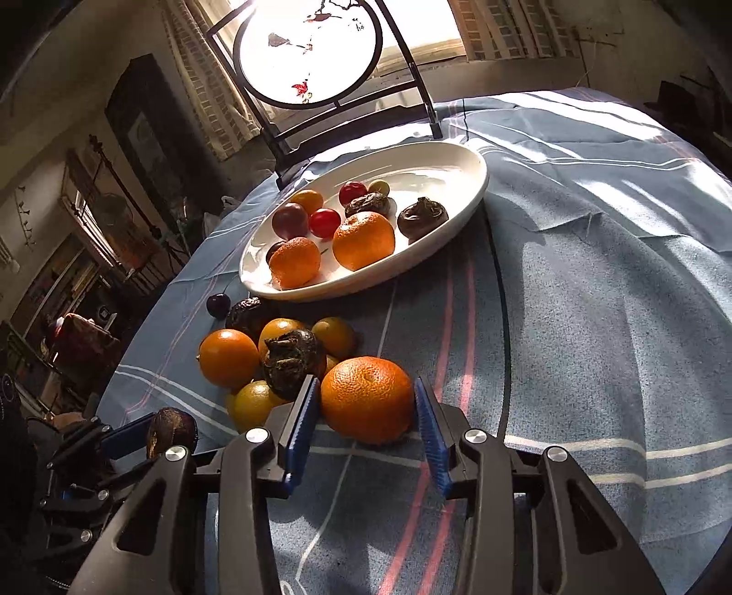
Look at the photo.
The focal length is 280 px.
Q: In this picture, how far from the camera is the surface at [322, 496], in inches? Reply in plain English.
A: From where the picture was taken, the surface at [322, 496] is about 4.5 in away.
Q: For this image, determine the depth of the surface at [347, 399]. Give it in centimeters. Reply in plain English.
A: From where the picture was taken, the surface at [347, 399] is about 10.8 cm away.
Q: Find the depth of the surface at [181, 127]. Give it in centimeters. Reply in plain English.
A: The z-distance from the camera to the surface at [181, 127] is 111.9 cm.
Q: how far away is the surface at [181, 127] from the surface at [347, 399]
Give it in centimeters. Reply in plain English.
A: distance from the surface at [347, 399] to the surface at [181, 127] is roughly 186.8 cm
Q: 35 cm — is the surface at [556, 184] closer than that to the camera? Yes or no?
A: yes
